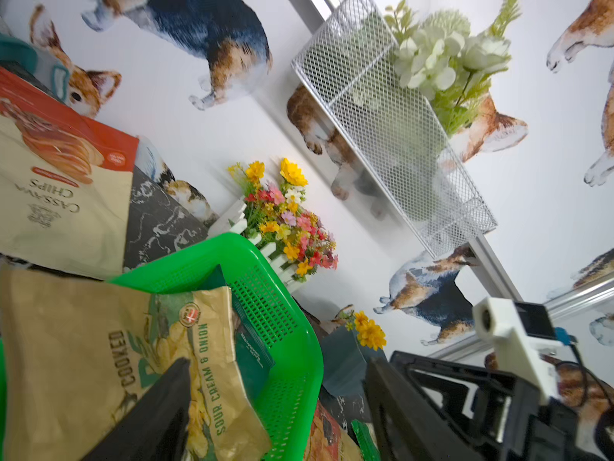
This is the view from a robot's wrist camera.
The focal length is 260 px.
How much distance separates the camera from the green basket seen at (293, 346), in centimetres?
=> 46.9 cm, roughly.
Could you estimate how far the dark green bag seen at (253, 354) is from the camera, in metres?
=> 0.421 m or so.
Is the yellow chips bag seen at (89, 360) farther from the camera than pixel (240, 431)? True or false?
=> False.
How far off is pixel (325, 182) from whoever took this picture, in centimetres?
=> Maybe 54.5 cm.
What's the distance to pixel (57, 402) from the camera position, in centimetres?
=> I'd say 15.7 cm.
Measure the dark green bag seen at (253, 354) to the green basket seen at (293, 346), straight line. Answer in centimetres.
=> Somewhere around 8.0 cm.
